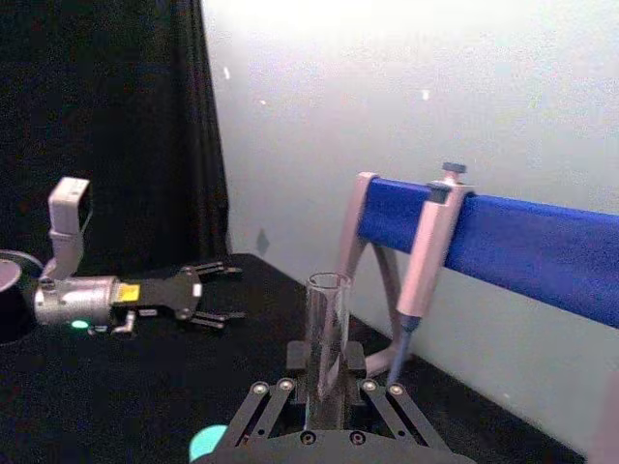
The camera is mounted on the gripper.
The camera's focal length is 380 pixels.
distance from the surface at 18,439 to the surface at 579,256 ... 22.4in
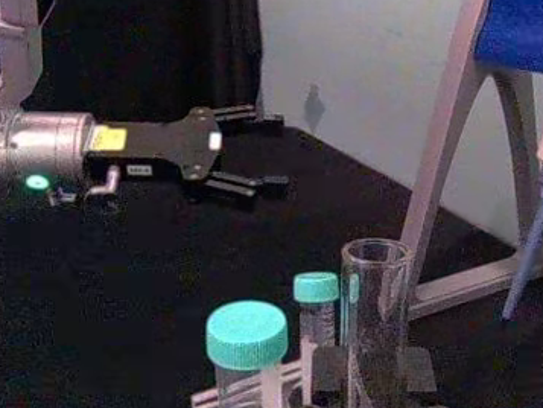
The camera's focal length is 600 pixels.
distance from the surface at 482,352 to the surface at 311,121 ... 23.6in
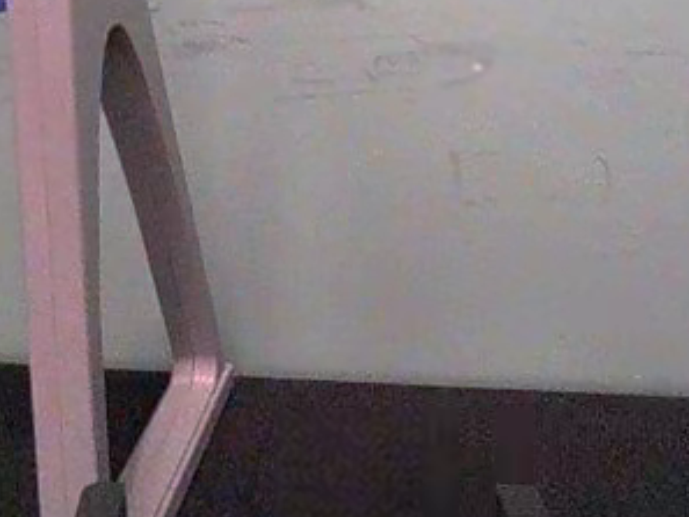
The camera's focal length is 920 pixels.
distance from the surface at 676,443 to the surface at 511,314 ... 3.5in
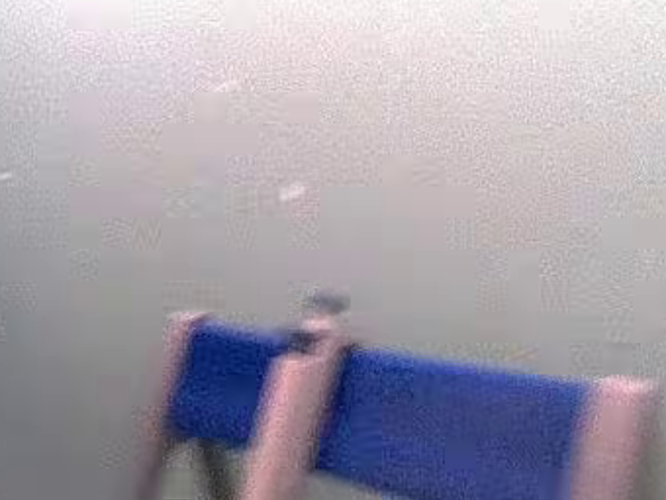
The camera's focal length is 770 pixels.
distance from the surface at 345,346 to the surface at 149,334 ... 12.9in
